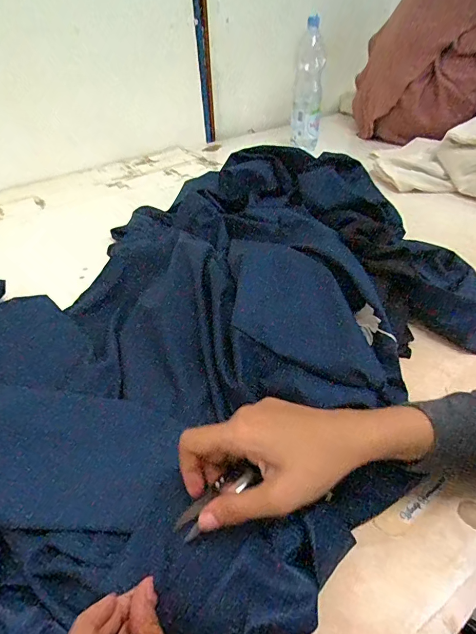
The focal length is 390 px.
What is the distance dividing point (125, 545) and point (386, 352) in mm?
314

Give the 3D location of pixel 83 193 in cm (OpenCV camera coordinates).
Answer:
(-39.2, -31.4, 99.7)

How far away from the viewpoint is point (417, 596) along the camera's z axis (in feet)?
1.016

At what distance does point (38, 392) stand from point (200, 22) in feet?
3.809

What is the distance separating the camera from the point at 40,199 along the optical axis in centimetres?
96.3

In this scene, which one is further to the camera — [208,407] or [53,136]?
[53,136]

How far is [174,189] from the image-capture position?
0.995m

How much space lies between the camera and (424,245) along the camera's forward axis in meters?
0.601

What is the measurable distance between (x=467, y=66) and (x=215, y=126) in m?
0.808

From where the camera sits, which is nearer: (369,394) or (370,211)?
(369,394)

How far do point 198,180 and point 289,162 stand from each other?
0.601ft

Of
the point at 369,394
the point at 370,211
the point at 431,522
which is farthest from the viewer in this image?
the point at 370,211

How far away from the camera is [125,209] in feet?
3.023

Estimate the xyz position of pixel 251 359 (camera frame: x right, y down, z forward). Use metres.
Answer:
(0.015, 0.047, 0.432)

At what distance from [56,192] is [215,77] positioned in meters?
0.681

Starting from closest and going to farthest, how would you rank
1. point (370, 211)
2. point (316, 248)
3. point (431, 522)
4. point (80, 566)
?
point (80, 566), point (431, 522), point (316, 248), point (370, 211)

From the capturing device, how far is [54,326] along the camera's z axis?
1.702 ft

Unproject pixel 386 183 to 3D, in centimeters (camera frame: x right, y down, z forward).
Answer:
(36.1, -32.4, 95.2)

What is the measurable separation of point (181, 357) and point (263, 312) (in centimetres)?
10.6

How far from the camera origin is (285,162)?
0.763 metres

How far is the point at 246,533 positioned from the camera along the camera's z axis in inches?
11.40

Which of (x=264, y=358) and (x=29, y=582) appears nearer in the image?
(x=29, y=582)

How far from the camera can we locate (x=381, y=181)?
96.9 cm
